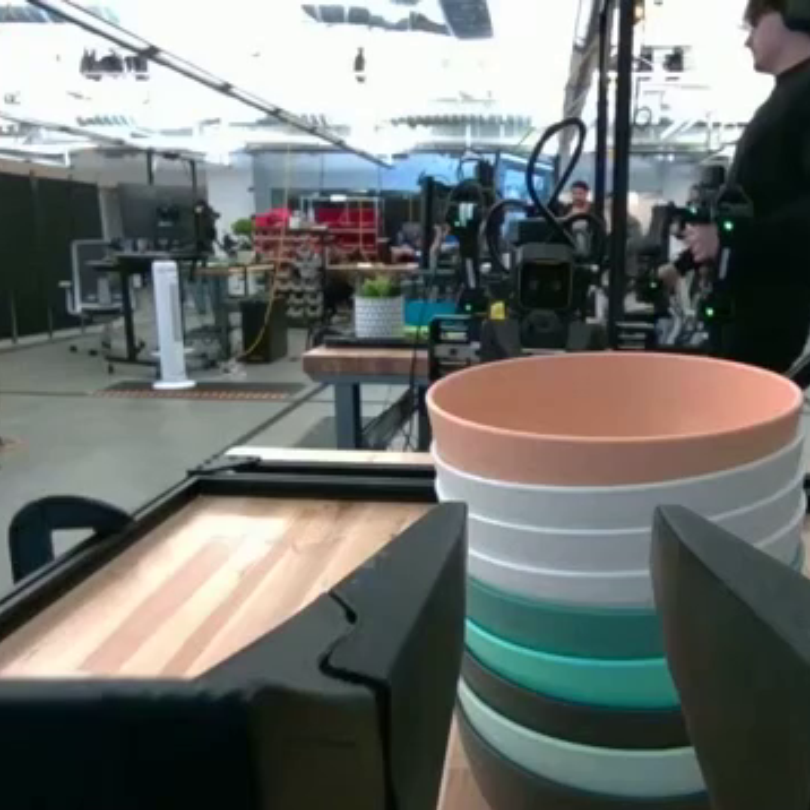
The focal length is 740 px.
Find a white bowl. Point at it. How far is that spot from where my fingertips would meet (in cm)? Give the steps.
Where the fingertips would meet: pixel (572, 541), depth ~ 11.0 cm
White bowl: pixel (557, 507), depth ~ 24.0 cm
Forward = object depth - fingertip depth = 24.0 - 11.0 = 13.0 cm
Right of the fingertips ~ 0.7 cm
Down from the fingertips ~ 1.2 cm
Distance = sqrt(forward**2 + right**2 + down**2) = sqrt(13.0**2 + 0.7**2 + 1.2**2) = 13.1 cm
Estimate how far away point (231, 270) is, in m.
5.677
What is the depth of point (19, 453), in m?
3.777
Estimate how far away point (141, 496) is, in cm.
324.6
